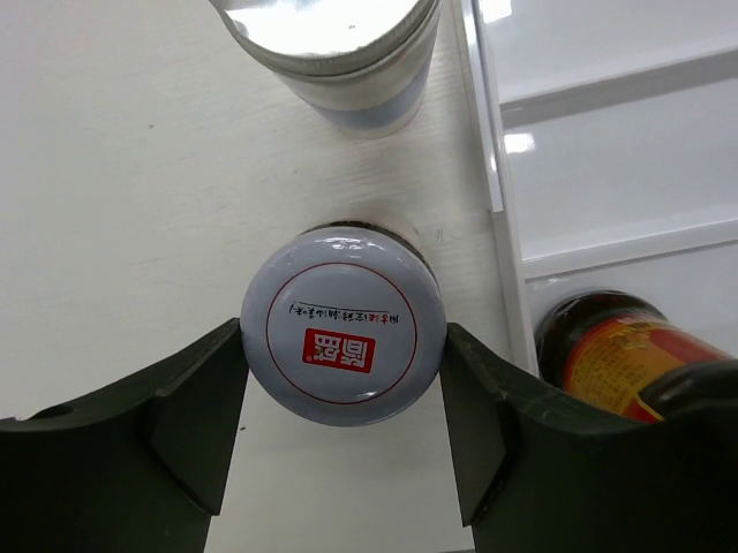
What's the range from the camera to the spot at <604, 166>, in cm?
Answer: Roughly 22.9 centimetres from the viewpoint.
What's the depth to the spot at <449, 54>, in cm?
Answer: Its depth is about 23.1 centimetres.
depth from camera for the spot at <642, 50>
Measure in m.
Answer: Maybe 0.216 metres.
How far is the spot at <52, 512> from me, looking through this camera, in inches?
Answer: The camera is 2.3 inches from the spot at <52, 512>.
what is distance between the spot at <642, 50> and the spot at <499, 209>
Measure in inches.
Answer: Approximately 4.3 inches.
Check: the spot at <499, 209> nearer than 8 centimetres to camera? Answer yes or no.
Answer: no
